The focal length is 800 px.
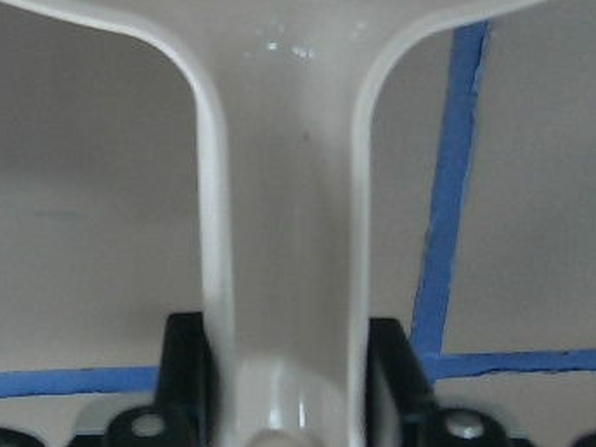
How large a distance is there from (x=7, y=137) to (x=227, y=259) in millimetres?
90

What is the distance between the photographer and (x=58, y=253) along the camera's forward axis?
8.62 inches

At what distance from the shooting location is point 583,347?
10.35 inches

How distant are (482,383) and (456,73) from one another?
0.101 m

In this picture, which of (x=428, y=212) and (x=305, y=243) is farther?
(x=428, y=212)

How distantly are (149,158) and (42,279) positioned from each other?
4.7 cm

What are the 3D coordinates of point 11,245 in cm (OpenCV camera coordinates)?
(-7.9, 0.6, 21.5)

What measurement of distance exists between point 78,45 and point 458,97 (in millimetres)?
103

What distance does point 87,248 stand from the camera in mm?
220

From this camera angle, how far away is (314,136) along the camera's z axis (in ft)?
0.479

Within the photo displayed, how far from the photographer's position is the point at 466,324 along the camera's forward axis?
252mm

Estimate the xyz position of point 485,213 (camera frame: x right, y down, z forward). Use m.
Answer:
(0.054, -0.003, 0.237)

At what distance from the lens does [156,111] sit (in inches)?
8.09

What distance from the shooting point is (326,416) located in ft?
0.494

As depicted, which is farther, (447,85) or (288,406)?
(447,85)

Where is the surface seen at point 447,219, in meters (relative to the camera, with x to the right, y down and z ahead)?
(0.043, -0.001, 0.237)

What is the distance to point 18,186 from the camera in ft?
0.685

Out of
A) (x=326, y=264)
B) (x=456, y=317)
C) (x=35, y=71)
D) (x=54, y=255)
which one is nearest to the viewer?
(x=326, y=264)

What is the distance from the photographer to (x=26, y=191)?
21.0cm

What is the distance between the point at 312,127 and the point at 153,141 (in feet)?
0.249

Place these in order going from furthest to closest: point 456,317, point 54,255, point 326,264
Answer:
1. point 456,317
2. point 54,255
3. point 326,264

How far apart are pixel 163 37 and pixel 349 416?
0.076m

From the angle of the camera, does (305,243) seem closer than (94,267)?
Yes
